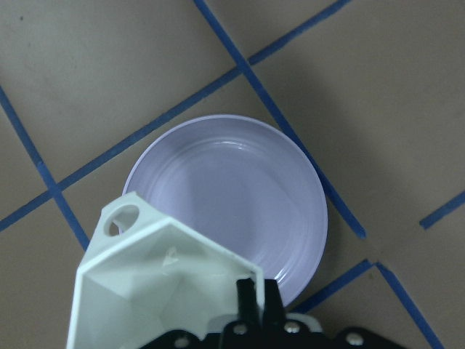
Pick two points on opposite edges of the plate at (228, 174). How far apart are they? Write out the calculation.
Real size ≈ 18.7 cm
Opposite edges: (162, 135), (323, 246)
Apparent size = √((323 − 162)² + (246 − 135)²) = 196 px
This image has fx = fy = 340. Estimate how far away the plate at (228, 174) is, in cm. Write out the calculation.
Depth = focal length × real size / apparent size = 340 × 18.7 / 196 = 32.4 cm
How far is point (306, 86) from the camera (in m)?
0.355
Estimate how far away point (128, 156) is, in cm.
35.1
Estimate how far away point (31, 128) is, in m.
0.354
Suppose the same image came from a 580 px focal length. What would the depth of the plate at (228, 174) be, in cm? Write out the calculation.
Depth = focal length × real size / apparent size = 580 × 18.7 / 196 = 55.3 cm
